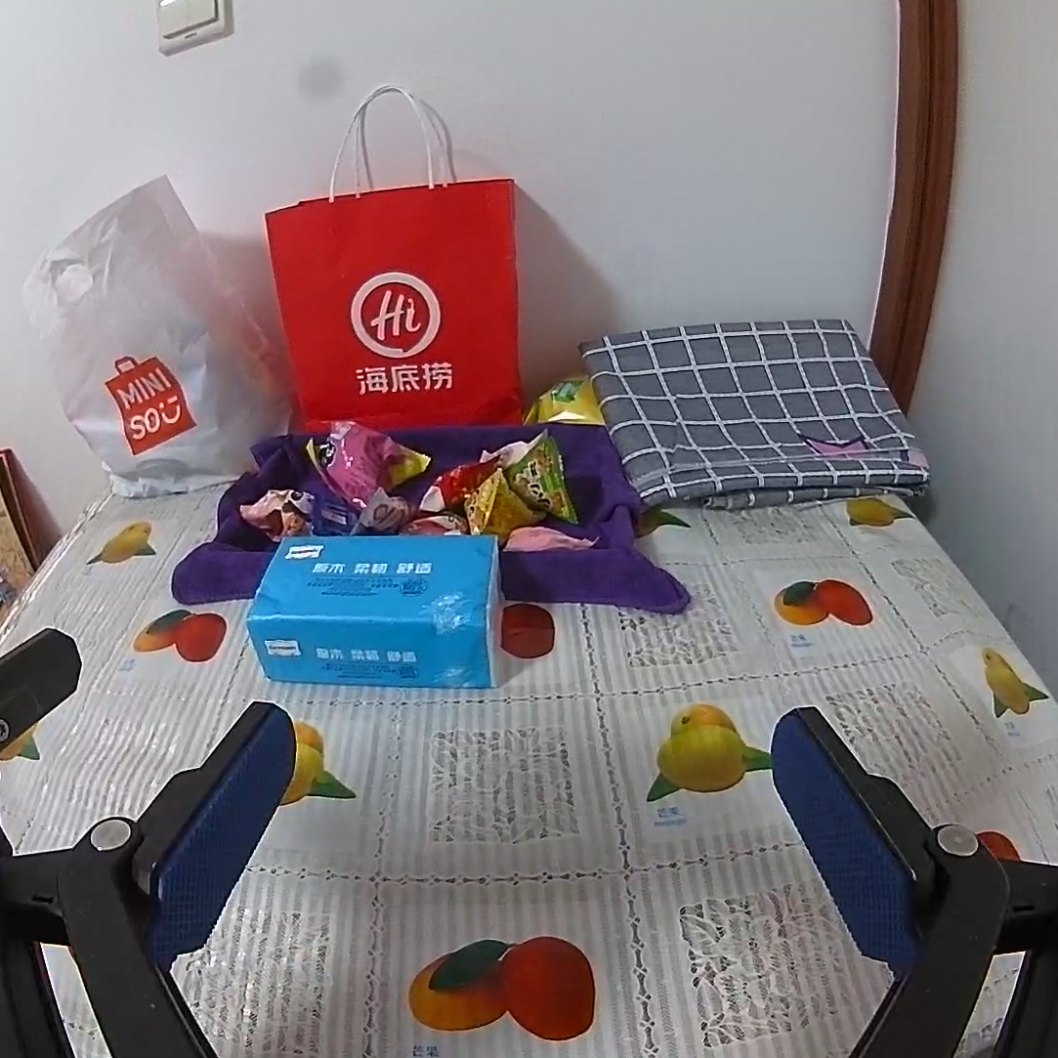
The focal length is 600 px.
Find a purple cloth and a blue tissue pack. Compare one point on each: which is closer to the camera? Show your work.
Purple cloth: pixel (227, 567), depth ≈ 42.3 cm
Blue tissue pack: pixel (401, 611), depth ≈ 34.2 cm
Depths: 34.2 < 42.3
Closer to the camera: blue tissue pack
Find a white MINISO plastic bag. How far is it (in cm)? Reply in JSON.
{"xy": [161, 363], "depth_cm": 48.1}
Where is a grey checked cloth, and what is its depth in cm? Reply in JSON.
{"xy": [715, 412], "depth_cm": 58.0}
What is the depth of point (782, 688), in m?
0.357
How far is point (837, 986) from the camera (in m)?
0.198
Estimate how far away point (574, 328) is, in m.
0.647
